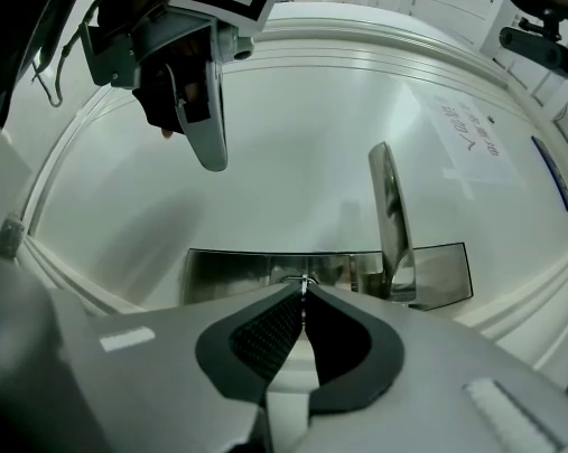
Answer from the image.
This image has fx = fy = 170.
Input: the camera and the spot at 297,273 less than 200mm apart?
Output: Yes.
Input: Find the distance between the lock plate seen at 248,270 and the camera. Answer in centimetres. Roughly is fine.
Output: 17cm from the camera.
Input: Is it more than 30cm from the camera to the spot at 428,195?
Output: No.
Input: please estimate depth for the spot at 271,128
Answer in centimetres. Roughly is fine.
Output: 24cm.
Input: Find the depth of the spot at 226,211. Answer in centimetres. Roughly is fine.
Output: I'd say 20cm.
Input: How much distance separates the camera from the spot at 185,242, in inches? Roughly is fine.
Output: Approximately 8in.
